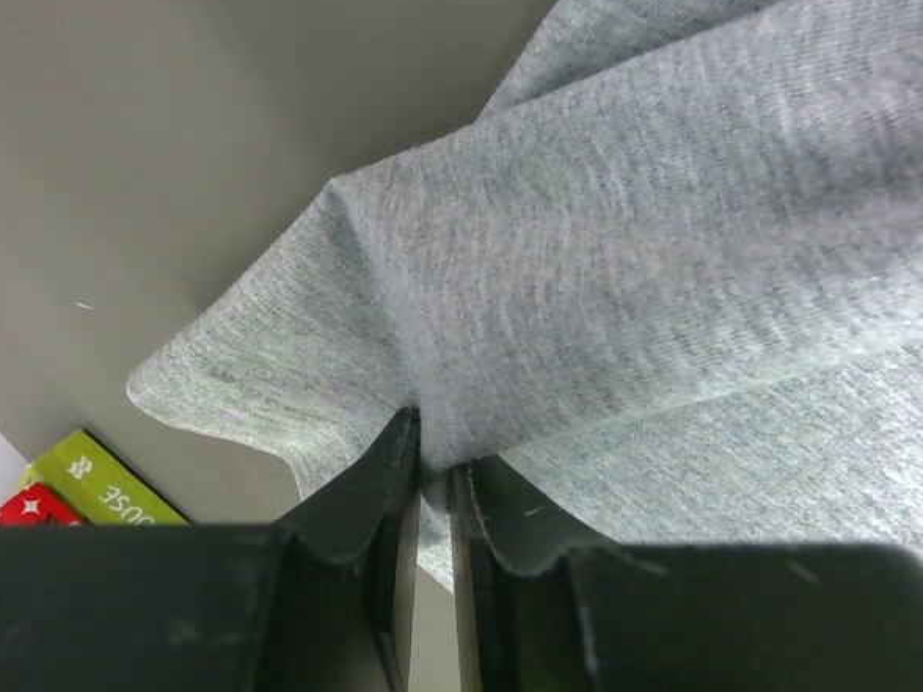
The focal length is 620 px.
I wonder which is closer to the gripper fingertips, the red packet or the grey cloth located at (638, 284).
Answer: Of the two candidates, the red packet and the grey cloth, the one nearest the TCP is the grey cloth.
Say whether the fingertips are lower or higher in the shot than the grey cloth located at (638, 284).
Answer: In the shot, the fingertips appear lower than the grey cloth located at (638, 284).
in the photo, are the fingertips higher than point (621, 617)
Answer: Yes.
